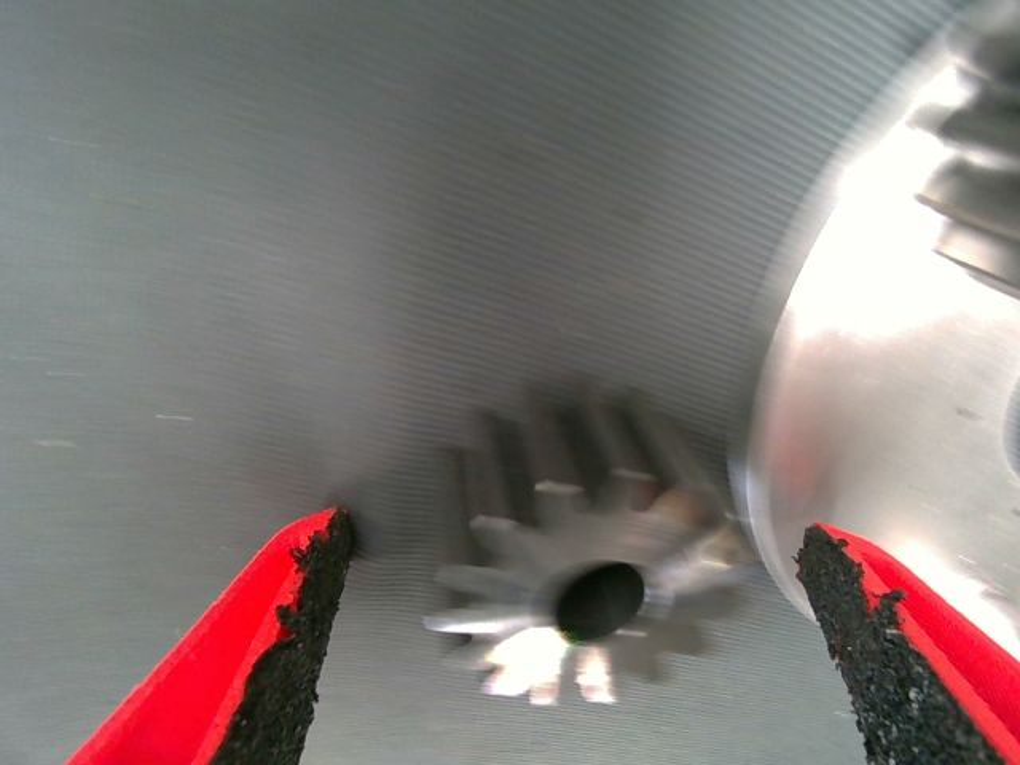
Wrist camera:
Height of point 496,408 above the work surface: 0.000 m.
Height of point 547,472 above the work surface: 0.020 m.
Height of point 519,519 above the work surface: 0.023 m.
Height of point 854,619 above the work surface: 0.031 m.
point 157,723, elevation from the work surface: 0.040 m.
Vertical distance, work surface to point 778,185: 0.000 m.
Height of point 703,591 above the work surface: 0.024 m.
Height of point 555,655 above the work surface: 0.025 m.
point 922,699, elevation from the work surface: 0.045 m.
